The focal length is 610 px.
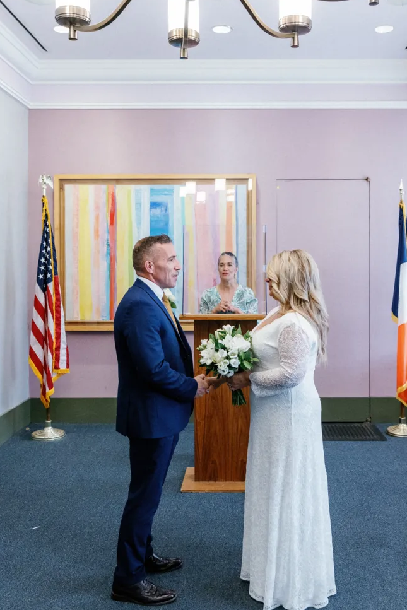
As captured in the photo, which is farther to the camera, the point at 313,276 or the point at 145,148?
the point at 145,148

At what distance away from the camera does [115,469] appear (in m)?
4.62

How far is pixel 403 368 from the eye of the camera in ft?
18.0

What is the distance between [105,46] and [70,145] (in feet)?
3.37

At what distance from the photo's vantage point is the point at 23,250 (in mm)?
5973

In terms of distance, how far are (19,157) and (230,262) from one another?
233 centimetres

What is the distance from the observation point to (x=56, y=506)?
12.8 ft

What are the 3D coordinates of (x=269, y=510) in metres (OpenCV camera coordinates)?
(0.28, 0.88, 2.58)

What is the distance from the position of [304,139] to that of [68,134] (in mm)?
2339

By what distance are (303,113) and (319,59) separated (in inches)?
20.1

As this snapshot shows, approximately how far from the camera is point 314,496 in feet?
8.56

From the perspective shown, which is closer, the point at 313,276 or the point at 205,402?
the point at 313,276

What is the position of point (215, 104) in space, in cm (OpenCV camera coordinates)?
(12, -197, 599)

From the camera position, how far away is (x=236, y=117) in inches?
236

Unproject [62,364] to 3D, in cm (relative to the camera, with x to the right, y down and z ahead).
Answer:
(-131, 56, 563)

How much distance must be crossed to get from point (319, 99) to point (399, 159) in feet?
3.24

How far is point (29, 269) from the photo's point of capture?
6.11 m

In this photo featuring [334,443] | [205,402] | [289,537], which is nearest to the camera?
[289,537]

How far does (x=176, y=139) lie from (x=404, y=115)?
89.1 inches

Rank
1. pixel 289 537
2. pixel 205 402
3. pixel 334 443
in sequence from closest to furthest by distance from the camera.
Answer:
1. pixel 289 537
2. pixel 205 402
3. pixel 334 443

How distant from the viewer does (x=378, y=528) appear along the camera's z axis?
3492mm

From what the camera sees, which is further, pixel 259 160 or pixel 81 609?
pixel 259 160

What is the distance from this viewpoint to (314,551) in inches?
103
